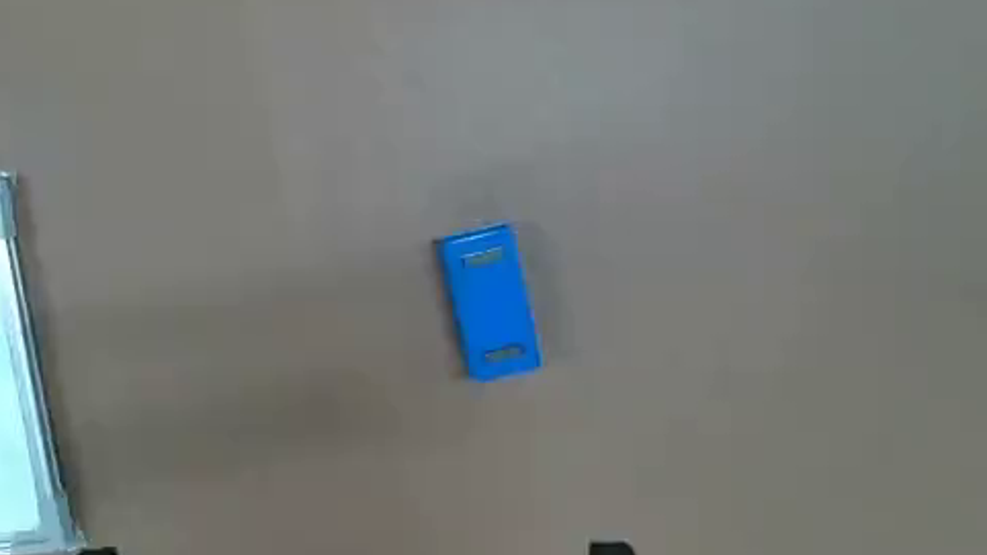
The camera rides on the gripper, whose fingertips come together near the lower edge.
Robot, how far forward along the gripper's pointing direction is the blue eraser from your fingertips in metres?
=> 0.42 m
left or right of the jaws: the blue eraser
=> right
